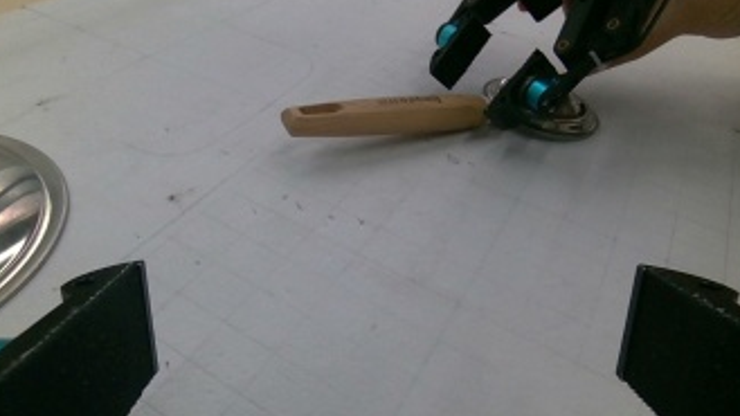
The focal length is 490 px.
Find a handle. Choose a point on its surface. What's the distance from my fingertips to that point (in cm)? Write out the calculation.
Where the fingertips would meet: at (379, 286), depth ~ 11.4 cm
Handle: at (430, 113), depth ~ 26.2 cm
Ahead = object depth - fingertip depth = 26.2 - 11.4 = 14.8 cm
Right of the fingertips ~ 4.0 cm
Down from the fingertips ~ -8.3 cm
Distance = sqrt(ahead**2 + right**2 + down**2) = sqrt(14.8**2 + 4.0**2 + (-8.3)**2) = 17.4 cm
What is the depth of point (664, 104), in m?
0.329
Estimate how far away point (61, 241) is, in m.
0.206
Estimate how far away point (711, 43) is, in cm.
41.2
